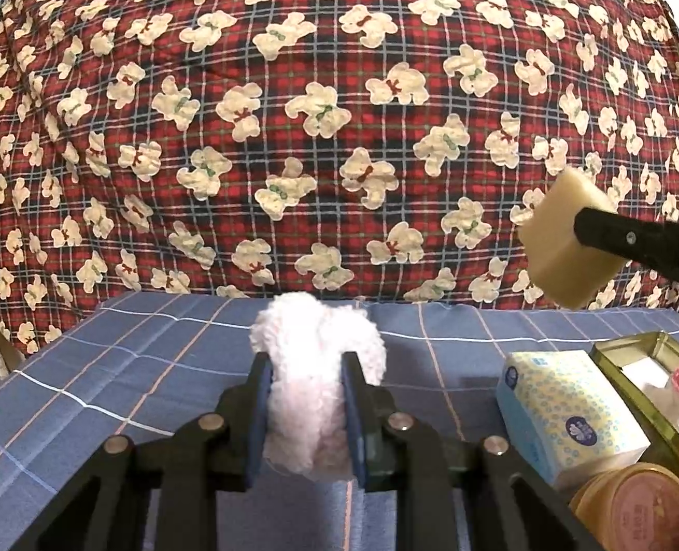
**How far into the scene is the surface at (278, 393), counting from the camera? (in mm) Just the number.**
98

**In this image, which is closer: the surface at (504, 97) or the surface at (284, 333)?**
surface at (284, 333)

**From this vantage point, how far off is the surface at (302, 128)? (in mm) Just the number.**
343

